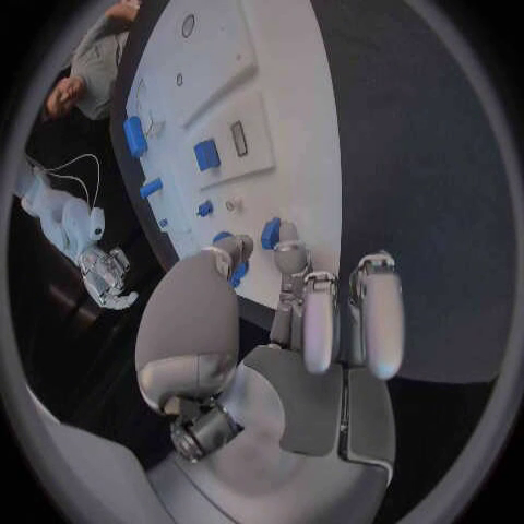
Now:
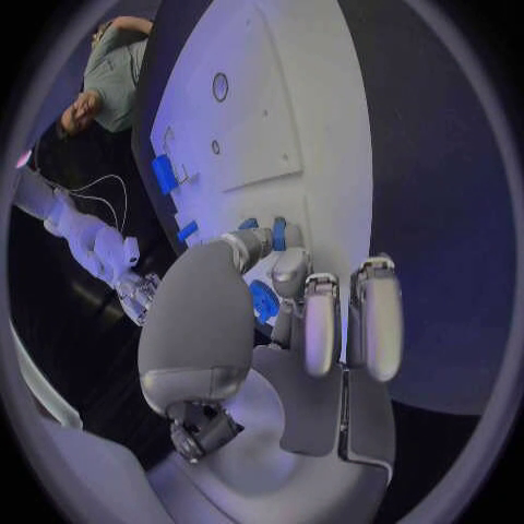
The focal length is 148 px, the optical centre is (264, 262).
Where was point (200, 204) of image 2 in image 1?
[164, 156]
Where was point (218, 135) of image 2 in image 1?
[183, 68]
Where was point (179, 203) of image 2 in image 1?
[146, 166]
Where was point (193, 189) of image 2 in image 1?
[160, 143]
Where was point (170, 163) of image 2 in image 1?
[140, 121]
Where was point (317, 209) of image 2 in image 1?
[273, 102]
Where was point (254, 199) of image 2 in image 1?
[212, 119]
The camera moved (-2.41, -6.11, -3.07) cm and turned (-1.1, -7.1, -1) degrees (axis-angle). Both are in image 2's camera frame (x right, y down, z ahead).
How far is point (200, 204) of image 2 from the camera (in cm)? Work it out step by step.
In image 1: (164, 156)
Lens distortion: too large to triangulate
Estimated depth ≈ 22.0 cm
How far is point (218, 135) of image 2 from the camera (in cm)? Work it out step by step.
In image 1: (183, 68)
Lens distortion: too large to triangulate
Estimated depth ≈ 12.3 cm
